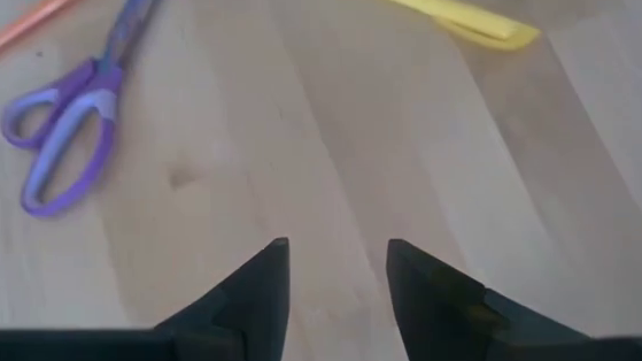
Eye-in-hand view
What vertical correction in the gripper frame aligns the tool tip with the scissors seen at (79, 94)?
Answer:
It's 3.5 centimeters up.
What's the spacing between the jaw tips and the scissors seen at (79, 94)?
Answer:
20.1 centimeters in a straight line.
